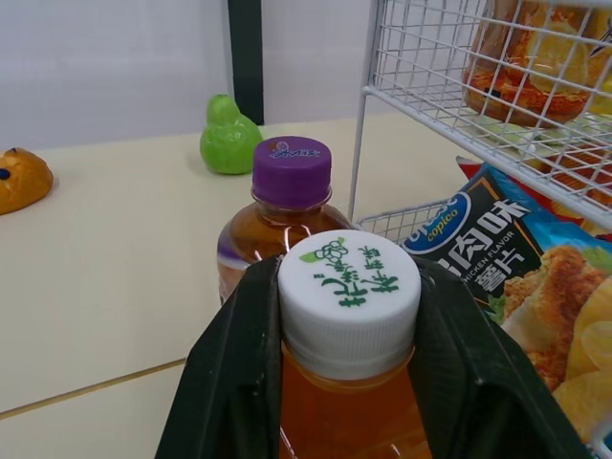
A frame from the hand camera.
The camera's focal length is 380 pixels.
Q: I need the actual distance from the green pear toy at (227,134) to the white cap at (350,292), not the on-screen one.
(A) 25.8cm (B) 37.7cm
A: (B)
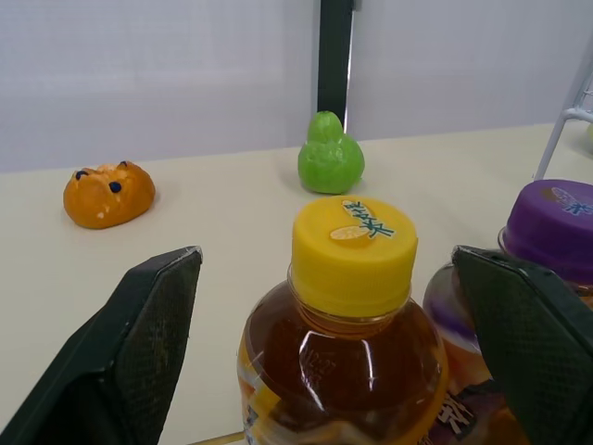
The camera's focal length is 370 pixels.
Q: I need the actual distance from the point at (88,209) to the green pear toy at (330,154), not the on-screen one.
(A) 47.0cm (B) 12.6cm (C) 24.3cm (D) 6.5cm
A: (C)
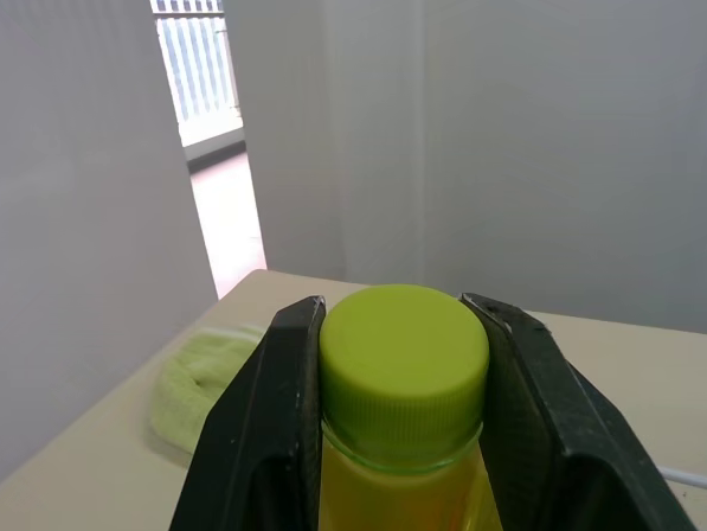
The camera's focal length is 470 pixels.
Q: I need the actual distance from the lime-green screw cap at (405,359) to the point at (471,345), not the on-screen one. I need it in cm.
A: 1.2cm
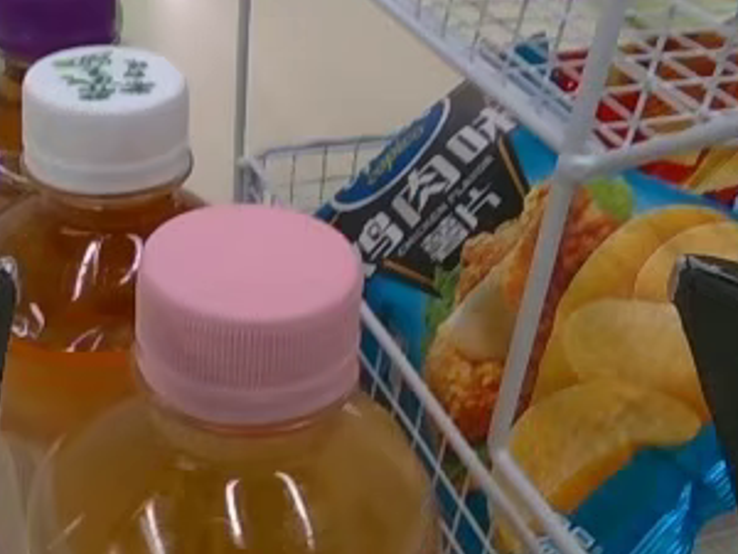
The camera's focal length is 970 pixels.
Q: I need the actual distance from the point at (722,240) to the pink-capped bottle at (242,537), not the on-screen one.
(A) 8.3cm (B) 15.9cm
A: (B)
